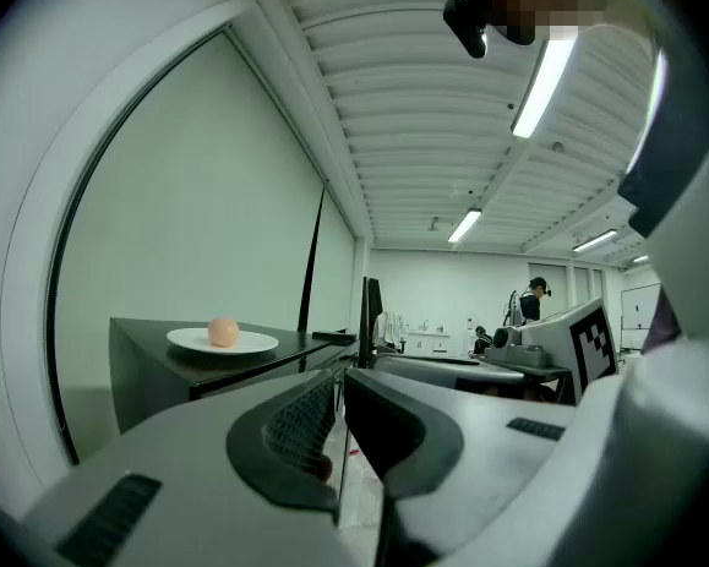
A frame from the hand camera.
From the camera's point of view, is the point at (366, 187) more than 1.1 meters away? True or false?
True
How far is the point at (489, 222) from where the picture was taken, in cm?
The point at (489, 222) lies at roughly 304.1 centimeters from the camera.
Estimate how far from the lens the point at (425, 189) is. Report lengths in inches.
The camera sees the point at (425, 189) at a depth of 96.3 inches.
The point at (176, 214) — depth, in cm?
The estimated depth of the point at (176, 214) from the camera is 51.7 centimeters.
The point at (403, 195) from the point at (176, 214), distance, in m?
distance from the point at (403, 195) to the point at (176, 214) is roughly 2.808 meters
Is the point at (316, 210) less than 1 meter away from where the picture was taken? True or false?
False
